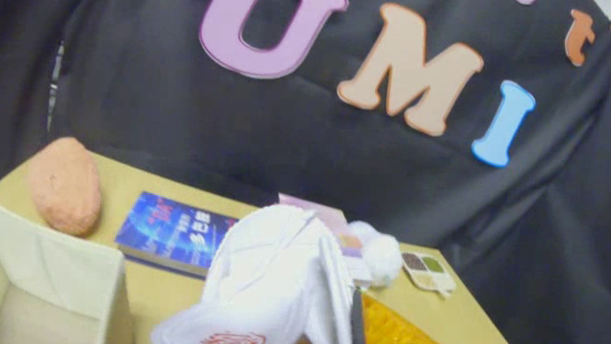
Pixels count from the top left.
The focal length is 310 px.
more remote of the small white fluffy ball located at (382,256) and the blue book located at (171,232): the small white fluffy ball
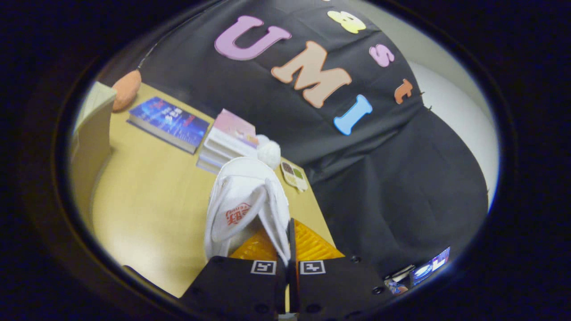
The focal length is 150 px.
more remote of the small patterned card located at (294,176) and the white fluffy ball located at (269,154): the small patterned card
